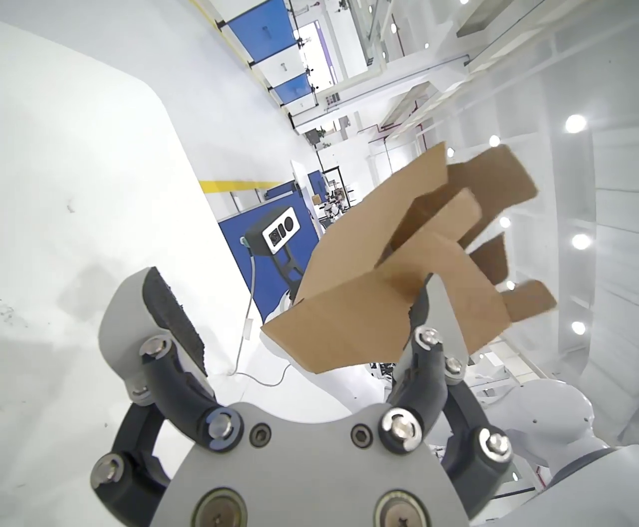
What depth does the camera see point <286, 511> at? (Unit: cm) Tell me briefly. It's 4.5 cm away.
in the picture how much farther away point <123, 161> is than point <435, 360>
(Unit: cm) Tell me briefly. Close to 26.5 cm.
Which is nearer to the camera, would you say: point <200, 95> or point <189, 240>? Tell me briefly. Point <189, 240> is nearer.
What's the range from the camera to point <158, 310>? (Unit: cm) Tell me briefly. Its depth is about 7.9 cm.
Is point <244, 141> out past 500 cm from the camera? No.
